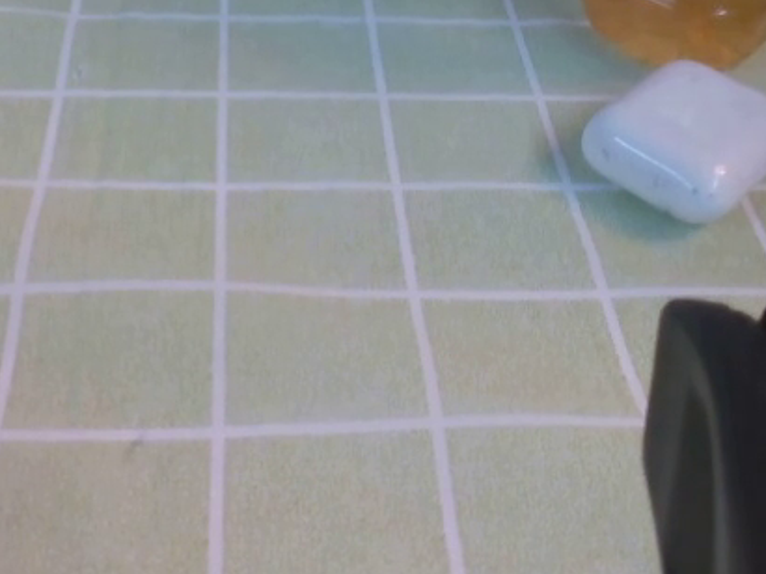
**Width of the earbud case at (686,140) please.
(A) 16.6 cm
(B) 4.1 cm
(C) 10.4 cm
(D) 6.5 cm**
(B) 4.1 cm

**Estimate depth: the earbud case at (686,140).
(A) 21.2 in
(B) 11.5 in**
(B) 11.5 in

